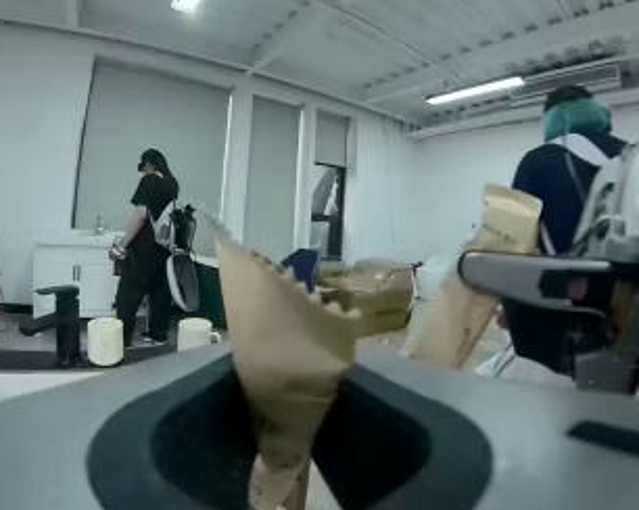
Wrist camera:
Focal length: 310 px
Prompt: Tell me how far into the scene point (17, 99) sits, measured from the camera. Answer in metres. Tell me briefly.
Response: Roughly 1.86 m.

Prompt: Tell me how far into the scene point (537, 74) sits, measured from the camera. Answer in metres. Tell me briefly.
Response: Roughly 2.92 m.

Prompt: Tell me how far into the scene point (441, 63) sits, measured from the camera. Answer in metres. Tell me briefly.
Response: Roughly 2.86 m.

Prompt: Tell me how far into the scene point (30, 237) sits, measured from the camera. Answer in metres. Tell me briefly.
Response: Roughly 2.20 m.

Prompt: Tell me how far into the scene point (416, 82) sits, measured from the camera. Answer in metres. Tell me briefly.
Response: Roughly 3.30 m.

